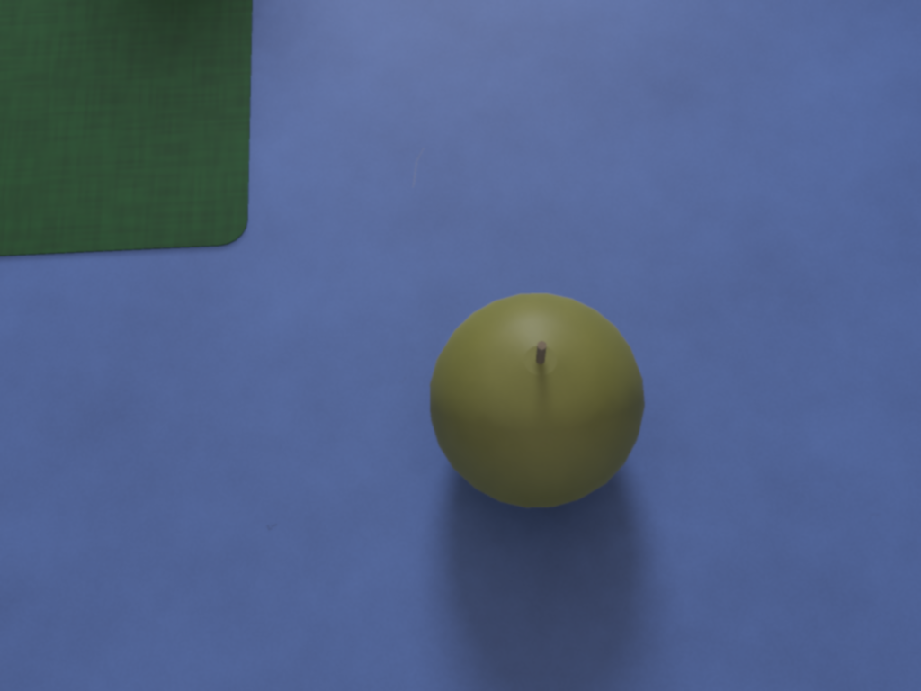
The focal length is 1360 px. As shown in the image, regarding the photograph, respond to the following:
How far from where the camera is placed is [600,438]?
1.231ft

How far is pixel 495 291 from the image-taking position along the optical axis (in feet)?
1.47

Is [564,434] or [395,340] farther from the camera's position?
[395,340]

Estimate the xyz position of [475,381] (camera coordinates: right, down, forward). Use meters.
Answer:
(0.004, 0.010, 0.376)

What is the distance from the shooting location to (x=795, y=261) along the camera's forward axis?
1.479 ft

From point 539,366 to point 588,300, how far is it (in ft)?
0.26

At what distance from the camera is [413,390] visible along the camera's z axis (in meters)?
0.43

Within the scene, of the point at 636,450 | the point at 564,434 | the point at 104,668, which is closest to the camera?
the point at 564,434

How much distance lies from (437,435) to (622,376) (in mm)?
56

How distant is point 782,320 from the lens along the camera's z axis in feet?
1.45

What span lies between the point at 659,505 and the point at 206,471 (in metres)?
0.14

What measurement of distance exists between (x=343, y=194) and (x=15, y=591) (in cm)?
16.6

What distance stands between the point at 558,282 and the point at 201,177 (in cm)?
12.8

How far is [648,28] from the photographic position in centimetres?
49.1

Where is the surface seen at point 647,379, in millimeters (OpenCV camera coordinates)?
(60, 11, 434)

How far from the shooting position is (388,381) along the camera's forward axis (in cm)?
43.5

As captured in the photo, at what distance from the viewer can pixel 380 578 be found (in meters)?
0.41

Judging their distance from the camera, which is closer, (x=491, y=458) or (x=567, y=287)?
(x=491, y=458)

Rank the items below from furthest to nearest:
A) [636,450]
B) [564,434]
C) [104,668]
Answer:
[636,450], [104,668], [564,434]

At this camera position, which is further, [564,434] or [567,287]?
[567,287]

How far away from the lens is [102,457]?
1.396 feet

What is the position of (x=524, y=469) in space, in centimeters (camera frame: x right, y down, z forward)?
(1.8, 3.4, 37.5)
